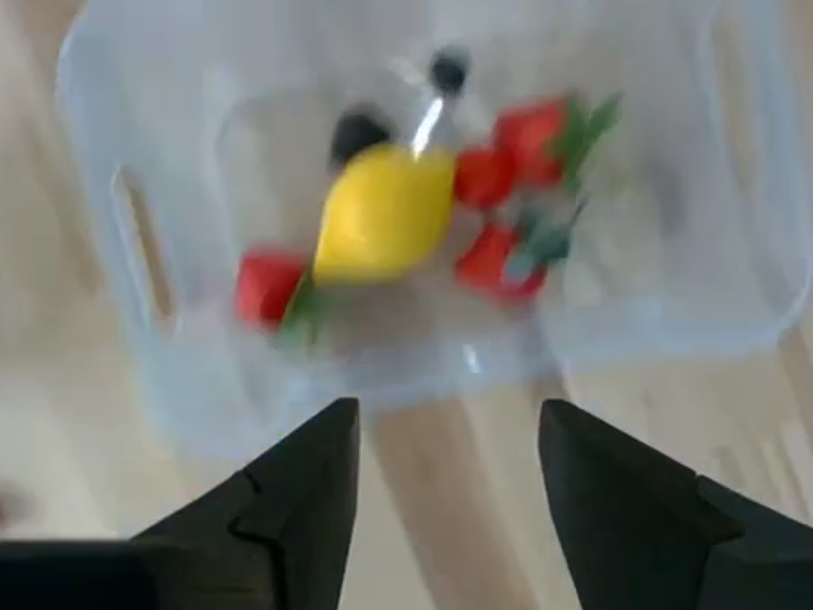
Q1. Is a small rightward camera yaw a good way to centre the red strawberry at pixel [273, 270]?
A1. no

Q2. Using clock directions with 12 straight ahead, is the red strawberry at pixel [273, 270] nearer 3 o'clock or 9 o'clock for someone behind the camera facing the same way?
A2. 9 o'clock

